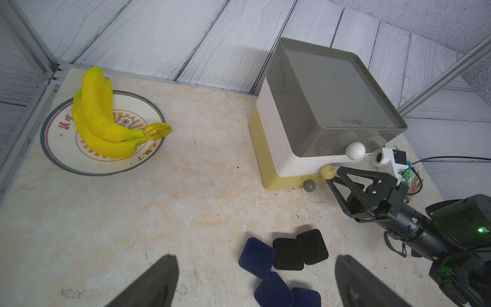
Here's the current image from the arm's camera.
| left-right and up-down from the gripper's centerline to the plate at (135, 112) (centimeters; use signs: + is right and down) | -25.8, -0.7 |
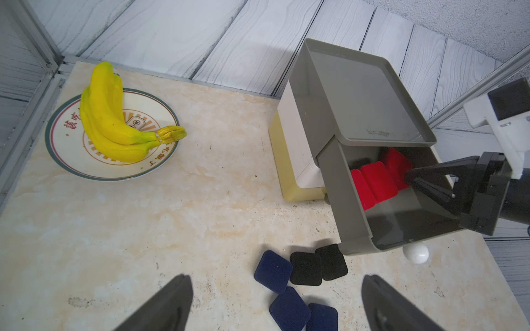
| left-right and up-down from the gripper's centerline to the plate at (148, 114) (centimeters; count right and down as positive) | -25.4, -1.9 |
